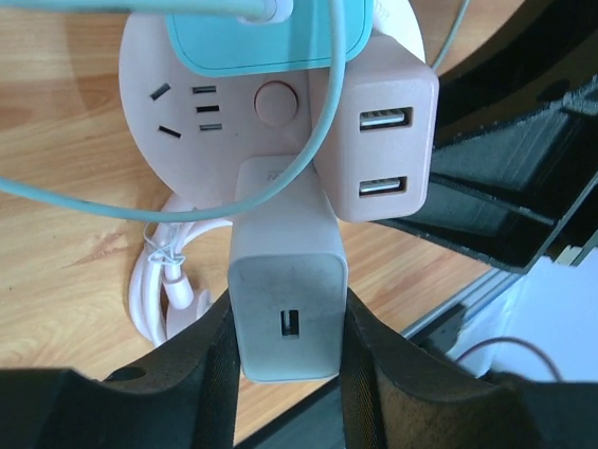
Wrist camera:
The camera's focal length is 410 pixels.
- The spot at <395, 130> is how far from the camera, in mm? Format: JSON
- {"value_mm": 111}
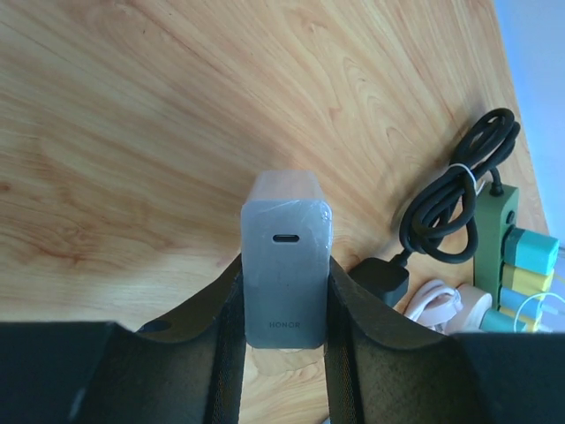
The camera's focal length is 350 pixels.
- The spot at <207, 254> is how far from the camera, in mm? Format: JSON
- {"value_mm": 162}
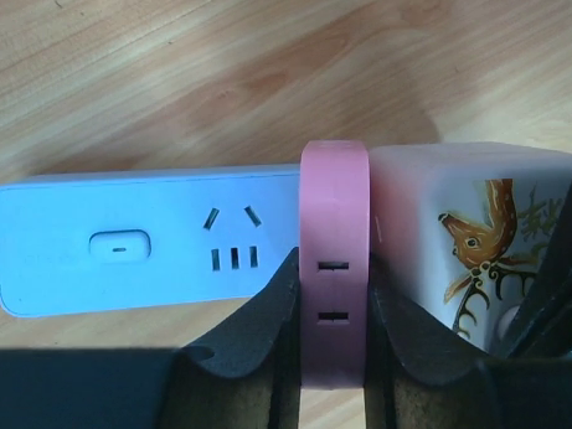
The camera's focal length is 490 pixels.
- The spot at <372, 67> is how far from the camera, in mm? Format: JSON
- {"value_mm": 186}
